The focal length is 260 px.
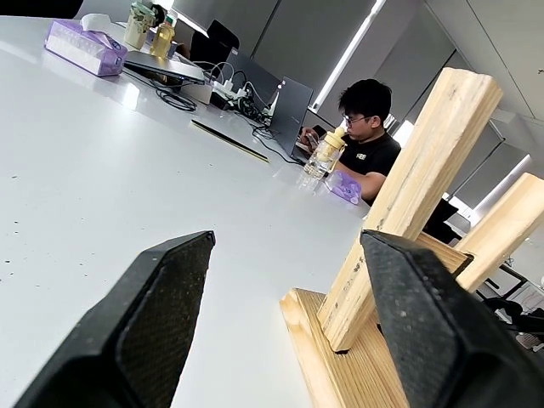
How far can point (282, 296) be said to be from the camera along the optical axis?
0.883 feet

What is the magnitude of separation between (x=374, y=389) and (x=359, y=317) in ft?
0.19

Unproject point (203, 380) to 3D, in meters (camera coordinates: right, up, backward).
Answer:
(-0.048, -0.098, -0.159)

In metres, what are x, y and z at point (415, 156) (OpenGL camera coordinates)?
(0.089, 0.043, -0.172)

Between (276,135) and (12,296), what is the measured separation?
1.01m

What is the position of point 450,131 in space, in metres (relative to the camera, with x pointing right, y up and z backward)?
(0.100, 0.053, -0.153)

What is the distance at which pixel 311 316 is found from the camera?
0.749 feet

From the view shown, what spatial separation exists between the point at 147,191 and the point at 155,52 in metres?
0.97

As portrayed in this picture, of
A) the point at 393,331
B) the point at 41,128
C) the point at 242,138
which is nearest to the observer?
the point at 393,331

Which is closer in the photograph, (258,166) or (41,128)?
(41,128)

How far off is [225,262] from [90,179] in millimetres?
151

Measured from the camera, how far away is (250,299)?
238mm

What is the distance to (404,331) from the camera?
2.70 inches

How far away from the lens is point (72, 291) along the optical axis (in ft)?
0.52

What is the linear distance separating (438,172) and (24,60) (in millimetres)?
563

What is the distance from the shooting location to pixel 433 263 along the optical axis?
0.222 feet

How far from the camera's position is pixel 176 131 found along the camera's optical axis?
0.50 metres

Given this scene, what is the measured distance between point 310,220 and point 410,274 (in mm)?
454

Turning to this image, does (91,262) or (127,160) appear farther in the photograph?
(127,160)

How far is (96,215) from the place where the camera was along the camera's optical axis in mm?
217

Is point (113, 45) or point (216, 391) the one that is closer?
point (216, 391)

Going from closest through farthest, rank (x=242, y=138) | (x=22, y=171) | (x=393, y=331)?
(x=393, y=331)
(x=22, y=171)
(x=242, y=138)

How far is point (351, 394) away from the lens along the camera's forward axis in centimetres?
18.4
